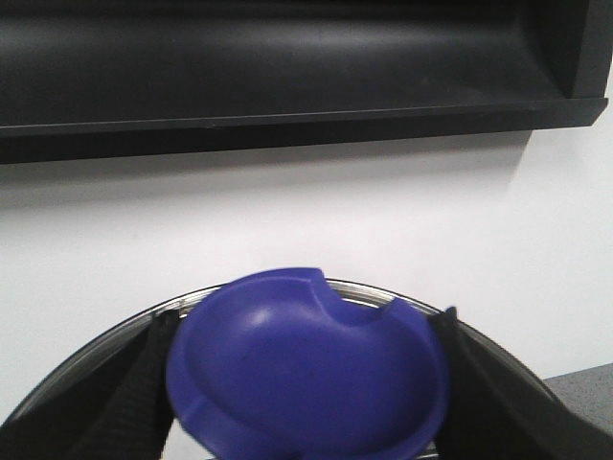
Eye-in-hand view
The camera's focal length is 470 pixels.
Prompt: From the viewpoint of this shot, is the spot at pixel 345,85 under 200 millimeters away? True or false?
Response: False

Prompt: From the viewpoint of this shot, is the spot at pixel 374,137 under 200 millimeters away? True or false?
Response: False

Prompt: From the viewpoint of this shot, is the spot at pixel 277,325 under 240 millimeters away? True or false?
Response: True

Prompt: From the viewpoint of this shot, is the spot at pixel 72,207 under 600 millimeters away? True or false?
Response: True

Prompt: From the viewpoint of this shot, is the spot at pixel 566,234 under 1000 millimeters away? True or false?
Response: True

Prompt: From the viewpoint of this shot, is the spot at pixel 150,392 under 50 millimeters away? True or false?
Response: False

